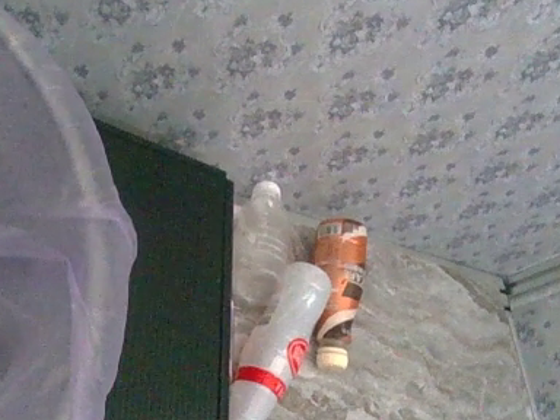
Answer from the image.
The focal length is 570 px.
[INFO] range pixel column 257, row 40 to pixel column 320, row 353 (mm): 316
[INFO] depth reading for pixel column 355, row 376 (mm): 633
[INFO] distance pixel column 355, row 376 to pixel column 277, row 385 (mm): 155
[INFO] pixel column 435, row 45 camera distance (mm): 508
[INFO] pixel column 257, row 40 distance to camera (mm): 478
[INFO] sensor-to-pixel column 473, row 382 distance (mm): 763
